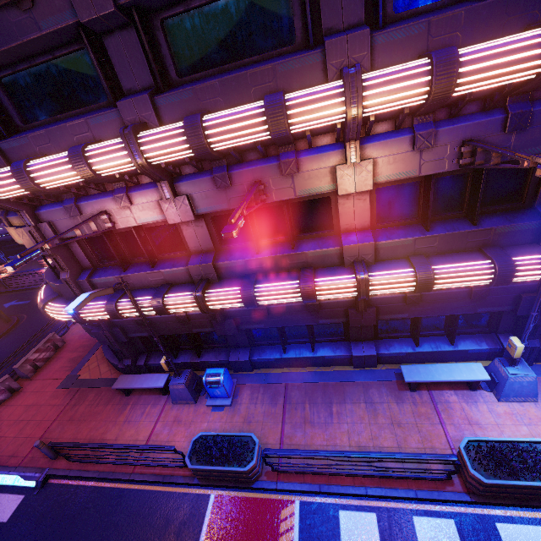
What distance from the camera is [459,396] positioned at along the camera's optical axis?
29.2 ft

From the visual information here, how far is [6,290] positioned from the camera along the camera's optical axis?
25.7 meters

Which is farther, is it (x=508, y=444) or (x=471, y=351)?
(x=471, y=351)

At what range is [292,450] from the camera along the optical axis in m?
7.41

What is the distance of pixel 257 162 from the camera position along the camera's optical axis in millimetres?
7098

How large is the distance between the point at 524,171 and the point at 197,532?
13.1m

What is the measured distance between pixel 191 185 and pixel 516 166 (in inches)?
279

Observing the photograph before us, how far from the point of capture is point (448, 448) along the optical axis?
306 inches

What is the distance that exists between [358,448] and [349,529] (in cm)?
191

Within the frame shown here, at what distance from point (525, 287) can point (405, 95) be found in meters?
6.84

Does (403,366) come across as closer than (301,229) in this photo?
No

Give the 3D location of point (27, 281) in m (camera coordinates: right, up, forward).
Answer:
(-23.72, -1.11, 26.41)

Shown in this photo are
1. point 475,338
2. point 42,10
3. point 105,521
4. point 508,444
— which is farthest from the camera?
point 475,338

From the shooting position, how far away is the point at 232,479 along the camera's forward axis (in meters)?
8.09

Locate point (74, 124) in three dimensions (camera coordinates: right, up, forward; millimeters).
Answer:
(-5129, 3822, 7090)

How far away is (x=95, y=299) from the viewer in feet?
32.7

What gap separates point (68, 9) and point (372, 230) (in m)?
8.95

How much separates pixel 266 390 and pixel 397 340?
542 cm

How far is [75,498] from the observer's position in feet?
29.4

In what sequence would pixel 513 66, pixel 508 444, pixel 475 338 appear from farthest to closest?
pixel 475 338
pixel 508 444
pixel 513 66

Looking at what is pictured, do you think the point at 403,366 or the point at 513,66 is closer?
the point at 513,66

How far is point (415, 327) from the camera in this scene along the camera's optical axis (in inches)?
389

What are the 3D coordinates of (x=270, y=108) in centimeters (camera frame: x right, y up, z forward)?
(1, 331, 553)
